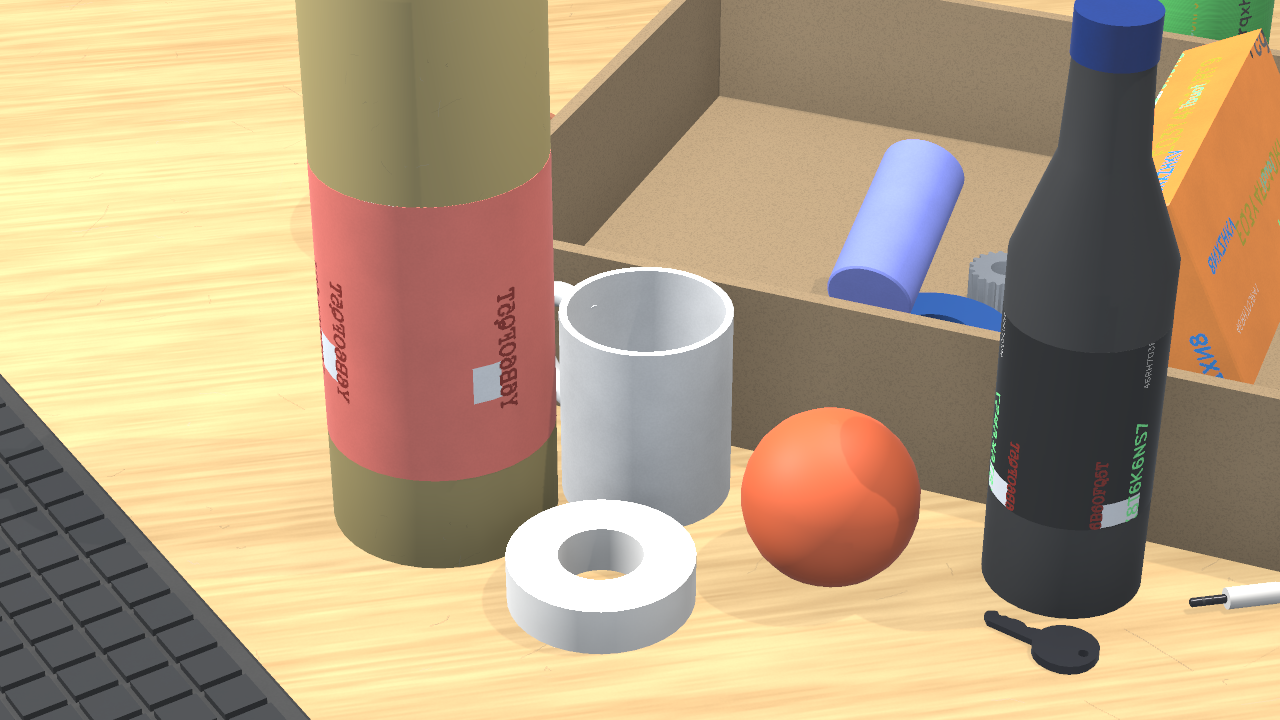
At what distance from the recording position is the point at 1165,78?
1225mm

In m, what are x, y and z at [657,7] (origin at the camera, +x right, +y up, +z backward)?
(0.010, 0.193, -1.427)

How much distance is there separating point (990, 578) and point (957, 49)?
36.9 centimetres

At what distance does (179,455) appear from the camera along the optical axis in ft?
3.451

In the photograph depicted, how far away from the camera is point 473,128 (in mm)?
894

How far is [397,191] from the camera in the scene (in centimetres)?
90.2

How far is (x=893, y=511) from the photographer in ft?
3.091

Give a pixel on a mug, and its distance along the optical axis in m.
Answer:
[646, 399], 0.975 m

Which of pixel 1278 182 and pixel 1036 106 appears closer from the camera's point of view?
pixel 1278 182

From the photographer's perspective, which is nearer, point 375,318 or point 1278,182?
point 375,318

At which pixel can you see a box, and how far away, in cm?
(1223, 203), 107.5 cm

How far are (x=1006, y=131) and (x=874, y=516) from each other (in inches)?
15.18

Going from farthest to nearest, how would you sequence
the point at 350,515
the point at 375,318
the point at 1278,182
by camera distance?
the point at 1278,182
the point at 350,515
the point at 375,318

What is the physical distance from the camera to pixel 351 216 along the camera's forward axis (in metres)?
0.916

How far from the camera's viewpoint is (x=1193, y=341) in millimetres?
1050

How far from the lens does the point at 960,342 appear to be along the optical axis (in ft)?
3.248

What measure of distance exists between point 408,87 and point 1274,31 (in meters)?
0.672

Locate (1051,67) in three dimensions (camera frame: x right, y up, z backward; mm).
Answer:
(197, 140, -1245)

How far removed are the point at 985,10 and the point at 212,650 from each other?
529 mm
